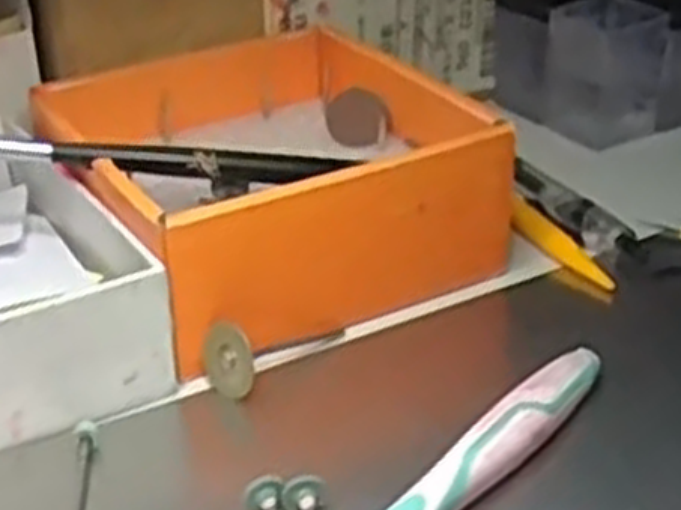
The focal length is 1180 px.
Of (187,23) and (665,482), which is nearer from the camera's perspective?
(665,482)

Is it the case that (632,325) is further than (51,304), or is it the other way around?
(632,325)

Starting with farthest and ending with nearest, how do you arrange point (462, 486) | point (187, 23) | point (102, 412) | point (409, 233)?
1. point (187, 23)
2. point (409, 233)
3. point (102, 412)
4. point (462, 486)

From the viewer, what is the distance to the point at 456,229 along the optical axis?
0.367 m

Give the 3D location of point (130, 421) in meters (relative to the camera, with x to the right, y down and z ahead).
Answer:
(-0.059, 0.047, 0.327)

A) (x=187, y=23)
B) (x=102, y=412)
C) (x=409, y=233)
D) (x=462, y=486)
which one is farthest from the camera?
(x=187, y=23)

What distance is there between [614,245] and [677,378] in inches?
2.71

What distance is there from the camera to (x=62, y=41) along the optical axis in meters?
0.414

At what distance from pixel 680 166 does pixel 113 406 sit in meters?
0.243

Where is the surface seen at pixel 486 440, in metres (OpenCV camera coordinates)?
(0.035, 0.045, 0.286)

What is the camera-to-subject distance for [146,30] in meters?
0.426

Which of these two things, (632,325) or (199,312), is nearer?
(199,312)

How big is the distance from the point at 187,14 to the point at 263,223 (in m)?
0.134

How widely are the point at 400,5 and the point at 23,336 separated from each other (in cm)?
23.5

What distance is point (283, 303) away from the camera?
1.125 feet

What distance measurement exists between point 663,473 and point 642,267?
0.332 ft

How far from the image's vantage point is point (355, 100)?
0.414m

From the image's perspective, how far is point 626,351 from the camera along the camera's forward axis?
349 mm

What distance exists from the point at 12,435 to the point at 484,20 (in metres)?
0.279

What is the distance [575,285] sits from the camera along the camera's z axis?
1.255 ft

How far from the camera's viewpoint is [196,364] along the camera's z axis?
13.32 inches

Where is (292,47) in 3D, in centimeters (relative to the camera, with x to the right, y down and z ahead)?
(-1.8, -7.8, 44.9)

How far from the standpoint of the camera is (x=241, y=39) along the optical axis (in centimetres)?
44.5
